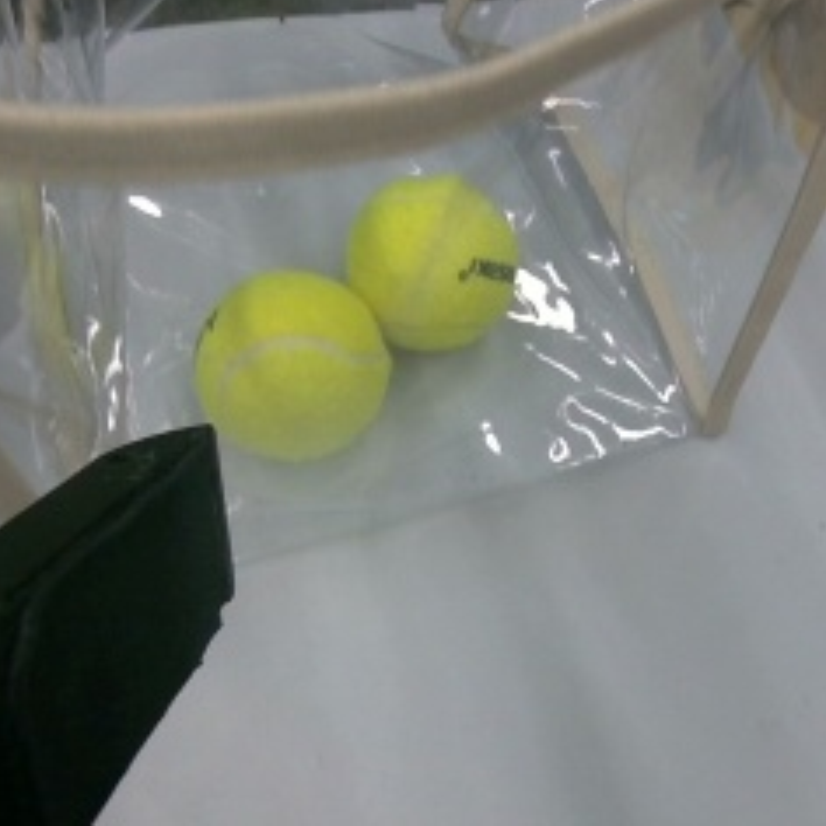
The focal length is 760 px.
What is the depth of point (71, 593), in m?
0.060
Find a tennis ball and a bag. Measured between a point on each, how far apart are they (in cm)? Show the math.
Tennis ball: pixel (292, 365), depth ≈ 24.7 cm
Bag: pixel (75, 155), depth ≈ 8.7 cm
Difference in the image plane ≈ 2.9 cm
Depth difference = 24.7 − 8.7 = 16.0 cm
Straight-line distance = √(difference in the image plane² + depth difference²) = √(2.9² + 16.0²) = 16.3 cm
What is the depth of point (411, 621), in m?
0.278
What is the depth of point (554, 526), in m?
0.301
